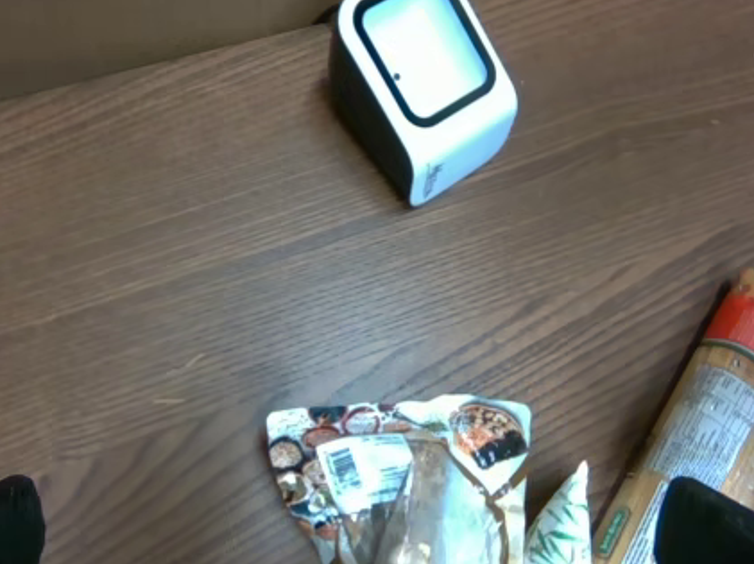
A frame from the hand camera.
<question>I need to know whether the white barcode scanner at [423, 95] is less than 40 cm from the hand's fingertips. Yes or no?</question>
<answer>yes</answer>
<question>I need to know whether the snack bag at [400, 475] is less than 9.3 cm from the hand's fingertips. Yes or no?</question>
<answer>no</answer>
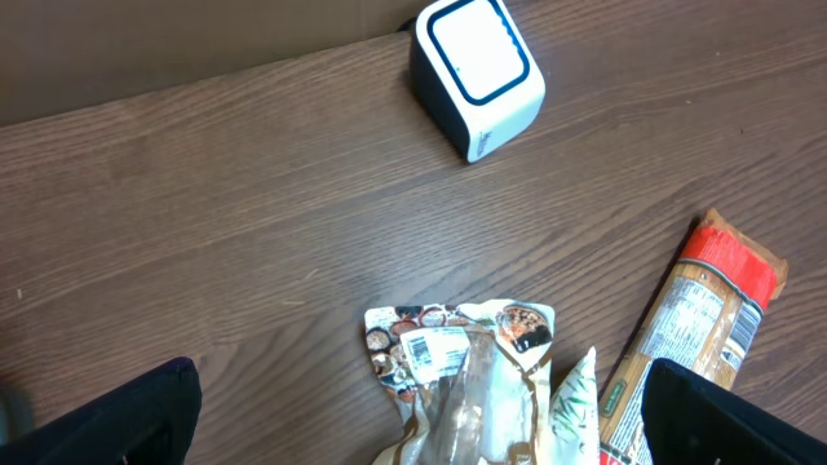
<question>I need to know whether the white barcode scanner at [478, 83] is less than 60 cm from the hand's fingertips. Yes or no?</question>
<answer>yes</answer>
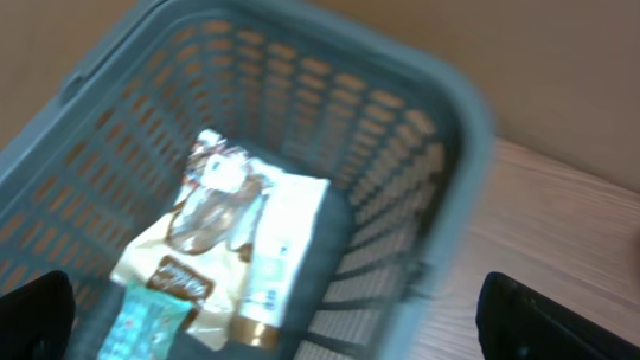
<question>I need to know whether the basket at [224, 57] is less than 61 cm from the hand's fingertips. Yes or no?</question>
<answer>yes</answer>
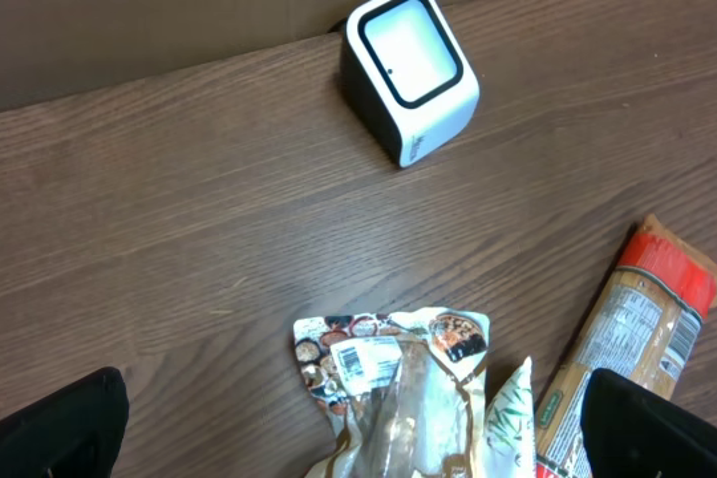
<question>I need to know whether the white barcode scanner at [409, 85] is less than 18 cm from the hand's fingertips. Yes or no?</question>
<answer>no</answer>
